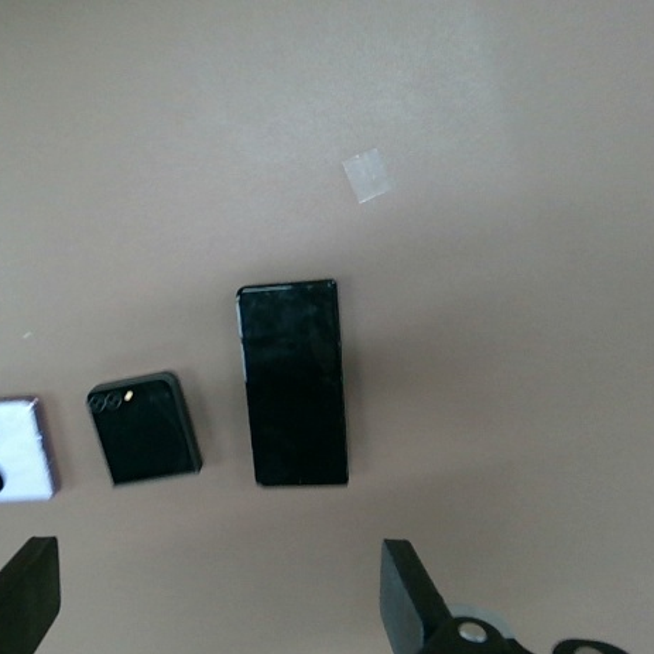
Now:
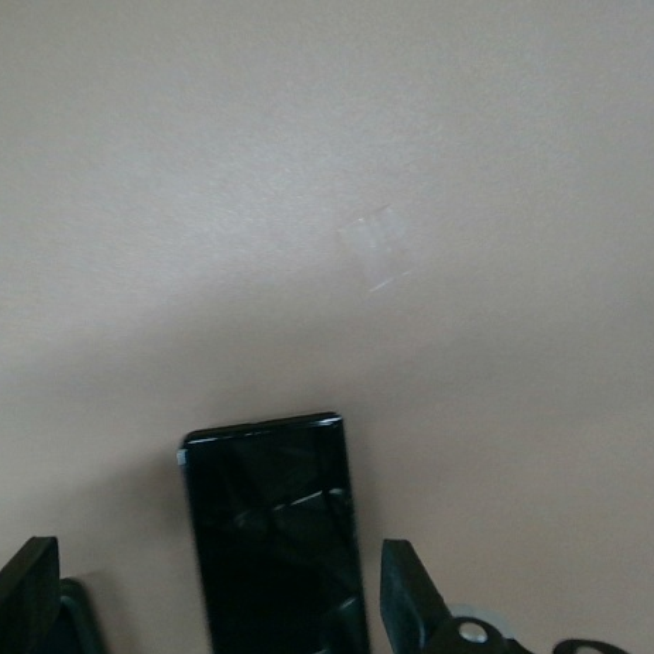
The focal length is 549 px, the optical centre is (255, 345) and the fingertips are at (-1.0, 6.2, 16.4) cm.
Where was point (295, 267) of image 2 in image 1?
[313, 186]
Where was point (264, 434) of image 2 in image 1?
[288, 288]
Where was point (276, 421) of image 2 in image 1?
[295, 282]
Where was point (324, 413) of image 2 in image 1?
[326, 279]
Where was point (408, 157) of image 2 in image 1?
[389, 114]
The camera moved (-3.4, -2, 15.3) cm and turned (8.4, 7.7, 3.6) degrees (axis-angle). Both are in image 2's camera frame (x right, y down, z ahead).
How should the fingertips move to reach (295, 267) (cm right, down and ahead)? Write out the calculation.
Same point in image 1: (313, 186)
Lens distortion: small
Corrected for the turn = (313, 186) rotated by (-8.4, -7.7, -3.6) degrees = (231, 270)
Shift in x = 231 − 295 = -64 px
Pixels from centre = 231 − 255 = -24 px
Depth = (focal length × move right − pixels from centre × move ahead) / shift = (549 × (-3.4) − (-24) × 15.3) / (-64) = (-1866.6 − (-367.2)) / (-64) = -1499.4 / (-64) = 23.4 cm
Right of the camera = (x − centre x) × depth / focal length = (295 − 255) × 23.4 / 549 = 1.7 cm
Down from the camera = (y − centre y) × depth / focal length = (267 − 345) × 23.4 / 549 = -3.3 cm
From the fingertips = (right, down, depth) − fingertips = (1.7, -3.3, 23.4) − (-1.0, 6.2, 16.4) = (2.7, -9.5, 7.0) cm
Between the fingers? no
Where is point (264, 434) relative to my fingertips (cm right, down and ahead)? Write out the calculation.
Same point in image 1: (288, 288)
Lens distortion: small
Corrected for the turn = (288, 288) rotated by (-8.4, -7.7, -3.6) degrees = (213, 369)
Shift in y = 369 − 434 = -65 px
Pixels from centre = 369 − 345 = 24 px
Depth = (focal length × move down − pixels from centre × move ahead) / shift = (549 × (-2) − 24 × 15.3) / (-65) = (-1098 − 367.2) / (-65) = -1465.2 / (-65) = 22.5 cm
Right of the camera = (x − centre x) × depth / focal length = (264 − 255) × 22.5 / 549 = 0.4 cm
Down from the camera = (y − centre y) × depth / focal length = (434 − 345) × 22.5 / 549 = 3.6 cm
From the fingertips = (right, down, depth) − fingertips = (0.4, 3.6, 22.5) − (-1.0, 6.2, 16.4) = (1.4, -2.6, 6.1) cm
Between the fingers? no
